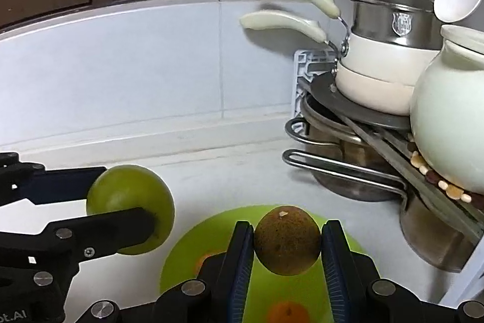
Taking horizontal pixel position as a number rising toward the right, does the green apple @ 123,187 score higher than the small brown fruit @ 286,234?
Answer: no
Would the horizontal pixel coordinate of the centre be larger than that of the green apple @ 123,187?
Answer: yes
